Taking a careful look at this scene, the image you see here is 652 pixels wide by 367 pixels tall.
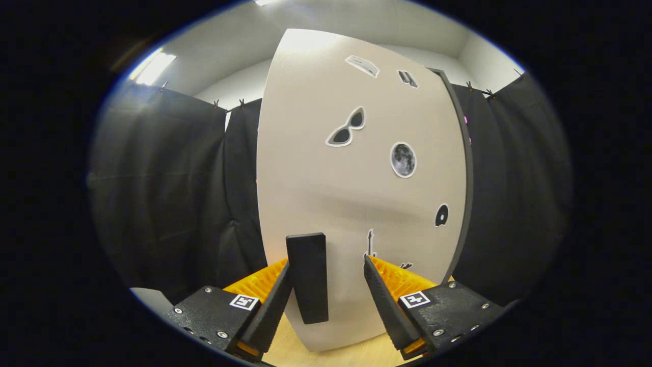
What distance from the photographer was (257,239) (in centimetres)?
101.1

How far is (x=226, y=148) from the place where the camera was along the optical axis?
3.329 feet

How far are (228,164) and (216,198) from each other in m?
0.283

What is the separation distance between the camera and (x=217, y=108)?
3.130 ft

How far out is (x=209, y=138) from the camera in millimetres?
911

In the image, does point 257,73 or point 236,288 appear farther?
point 257,73

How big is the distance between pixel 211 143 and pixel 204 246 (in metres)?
0.817

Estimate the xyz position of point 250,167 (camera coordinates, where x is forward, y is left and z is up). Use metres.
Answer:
(1.003, 0.522, 0.167)

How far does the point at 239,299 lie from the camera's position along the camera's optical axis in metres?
0.063

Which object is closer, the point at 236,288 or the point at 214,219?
the point at 236,288

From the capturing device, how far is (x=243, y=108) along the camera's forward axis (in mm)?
1023

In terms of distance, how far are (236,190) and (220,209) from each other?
0.620 feet

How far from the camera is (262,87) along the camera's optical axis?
39.90 inches

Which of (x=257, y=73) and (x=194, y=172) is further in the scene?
(x=257, y=73)

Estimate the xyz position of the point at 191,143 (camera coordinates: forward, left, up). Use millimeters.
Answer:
(793, 931, 356)

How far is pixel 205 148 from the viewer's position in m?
0.885

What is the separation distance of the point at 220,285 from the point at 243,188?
2.672 feet
